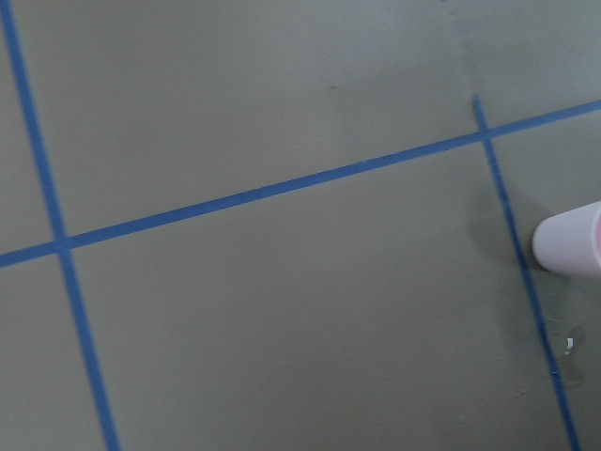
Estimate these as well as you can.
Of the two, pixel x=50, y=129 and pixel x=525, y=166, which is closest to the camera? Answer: pixel x=50, y=129
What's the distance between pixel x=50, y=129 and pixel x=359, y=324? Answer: 12 inches
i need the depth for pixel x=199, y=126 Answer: 15 inches
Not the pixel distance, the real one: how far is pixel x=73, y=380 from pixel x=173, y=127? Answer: 9 inches
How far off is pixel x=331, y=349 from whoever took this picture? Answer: 15 inches
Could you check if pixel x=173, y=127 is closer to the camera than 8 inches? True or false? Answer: false
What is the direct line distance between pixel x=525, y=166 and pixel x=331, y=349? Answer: 11 inches
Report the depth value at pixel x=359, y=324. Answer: 16 inches
